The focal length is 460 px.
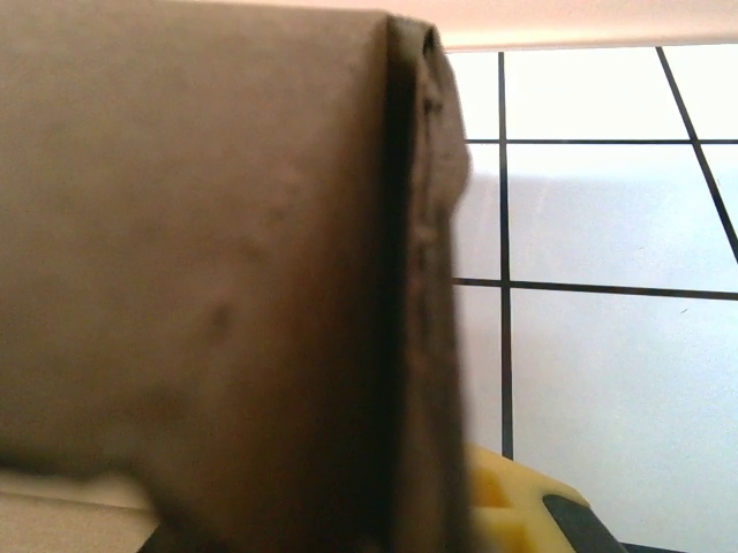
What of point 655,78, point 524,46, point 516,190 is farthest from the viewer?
point 524,46

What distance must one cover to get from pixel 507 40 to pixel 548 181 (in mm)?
153

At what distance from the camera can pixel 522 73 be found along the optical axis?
29.7 centimetres

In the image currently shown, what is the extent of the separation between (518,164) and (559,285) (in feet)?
0.266

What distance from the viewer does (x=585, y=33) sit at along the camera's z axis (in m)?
0.321

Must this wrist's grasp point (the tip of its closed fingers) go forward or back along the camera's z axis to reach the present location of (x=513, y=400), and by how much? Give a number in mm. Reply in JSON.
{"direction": "forward", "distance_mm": 81}

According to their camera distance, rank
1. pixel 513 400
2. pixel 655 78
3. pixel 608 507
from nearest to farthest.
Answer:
1. pixel 608 507
2. pixel 513 400
3. pixel 655 78

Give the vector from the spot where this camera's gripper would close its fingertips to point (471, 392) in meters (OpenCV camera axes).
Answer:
(0.038, 0.009, 0.084)

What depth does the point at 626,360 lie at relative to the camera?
177mm

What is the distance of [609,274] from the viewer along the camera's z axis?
20.0cm

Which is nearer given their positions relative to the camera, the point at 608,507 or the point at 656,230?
the point at 608,507

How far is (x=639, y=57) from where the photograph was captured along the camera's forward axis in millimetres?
292

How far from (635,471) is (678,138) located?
0.608ft

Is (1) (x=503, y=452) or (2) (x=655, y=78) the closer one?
(1) (x=503, y=452)

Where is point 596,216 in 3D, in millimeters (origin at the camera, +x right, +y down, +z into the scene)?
(111, -32, 220)

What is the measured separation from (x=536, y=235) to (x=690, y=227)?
69mm

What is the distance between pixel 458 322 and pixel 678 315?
9.0 cm

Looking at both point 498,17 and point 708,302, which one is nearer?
point 708,302

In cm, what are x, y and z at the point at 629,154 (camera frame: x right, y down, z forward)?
(13.9, -6.8, 24.2)

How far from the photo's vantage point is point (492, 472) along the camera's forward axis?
6.9cm

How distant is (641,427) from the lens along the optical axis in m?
0.162

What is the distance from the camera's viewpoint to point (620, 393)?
170 mm

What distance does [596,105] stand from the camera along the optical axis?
0.269 meters

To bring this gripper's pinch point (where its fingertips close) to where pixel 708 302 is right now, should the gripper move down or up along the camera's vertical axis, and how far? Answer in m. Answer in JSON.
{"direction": "up", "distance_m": 0.026}

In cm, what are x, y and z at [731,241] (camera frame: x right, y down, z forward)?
(16.3, -1.8, 20.3)

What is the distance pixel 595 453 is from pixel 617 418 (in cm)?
1.6

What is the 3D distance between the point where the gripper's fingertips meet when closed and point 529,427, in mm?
95
